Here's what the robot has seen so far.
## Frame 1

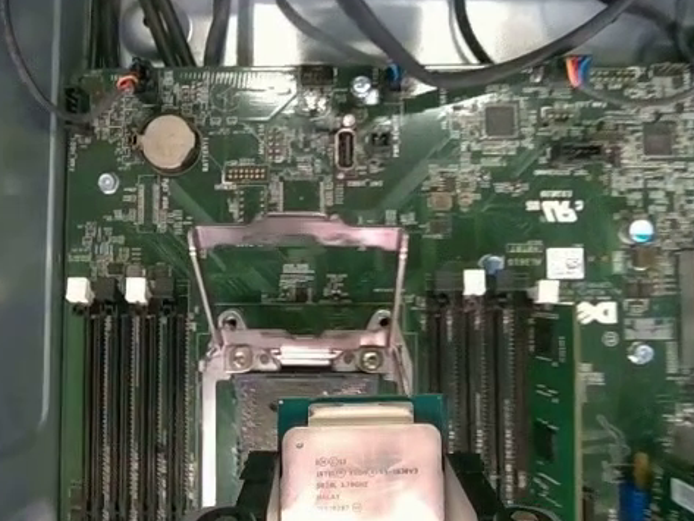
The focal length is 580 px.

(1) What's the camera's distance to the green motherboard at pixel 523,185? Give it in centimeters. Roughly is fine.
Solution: The distance between the camera and the green motherboard at pixel 523,185 comes out to 22cm.
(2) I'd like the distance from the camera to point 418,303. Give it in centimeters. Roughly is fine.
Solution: Seen from the camera, point 418,303 lies at a depth of 21cm.
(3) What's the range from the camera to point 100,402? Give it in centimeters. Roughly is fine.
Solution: Looking through the camera, point 100,402 is about 21cm away.
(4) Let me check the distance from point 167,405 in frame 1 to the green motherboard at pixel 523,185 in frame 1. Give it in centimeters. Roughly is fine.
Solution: The green motherboard at pixel 523,185 in frame 1 lies at a distance from point 167,405 in frame 1 of about 15cm.
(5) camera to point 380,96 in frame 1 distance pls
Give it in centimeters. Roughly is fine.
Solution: In camera coordinates, point 380,96 in frame 1 has a depth of 22cm.
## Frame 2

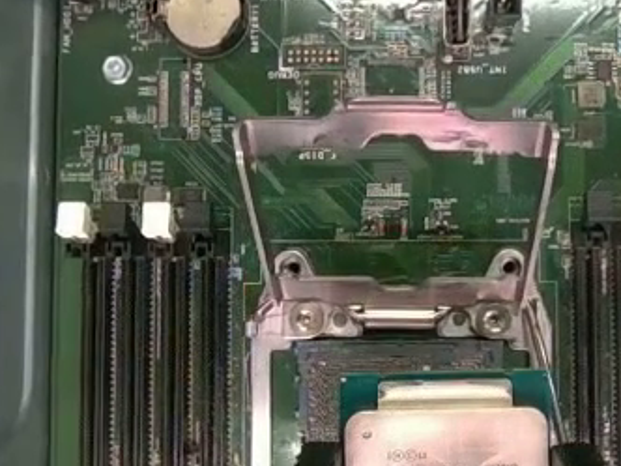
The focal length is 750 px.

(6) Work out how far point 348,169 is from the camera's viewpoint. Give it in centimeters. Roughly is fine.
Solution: The distance between the lens and point 348,169 is 19cm.
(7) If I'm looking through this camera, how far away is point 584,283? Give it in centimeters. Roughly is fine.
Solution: The camera depth at point 584,283 is 18cm.
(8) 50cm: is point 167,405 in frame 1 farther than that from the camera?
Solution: no
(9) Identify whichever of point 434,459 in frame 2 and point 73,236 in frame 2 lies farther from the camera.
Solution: Between point 434,459 in frame 2 and point 73,236 in frame 2, the more distant from the lens is point 73,236 in frame 2.
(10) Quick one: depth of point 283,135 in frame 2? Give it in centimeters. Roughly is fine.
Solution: The z-distance from the camera to point 283,135 in frame 2 is 14cm.
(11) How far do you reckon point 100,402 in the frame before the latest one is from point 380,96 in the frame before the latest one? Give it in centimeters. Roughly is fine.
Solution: The distance of point 100,402 in the frame before the latest one from point 380,96 in the frame before the latest one is about 15cm.
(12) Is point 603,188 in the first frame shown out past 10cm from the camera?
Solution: yes
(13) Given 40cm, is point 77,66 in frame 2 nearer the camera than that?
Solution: yes
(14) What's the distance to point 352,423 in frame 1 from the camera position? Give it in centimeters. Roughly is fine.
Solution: The range from the camera to point 352,423 in frame 1 is 16cm.
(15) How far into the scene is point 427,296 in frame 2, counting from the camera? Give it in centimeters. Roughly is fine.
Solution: The distance between the lens and point 427,296 in frame 2 is 18cm.
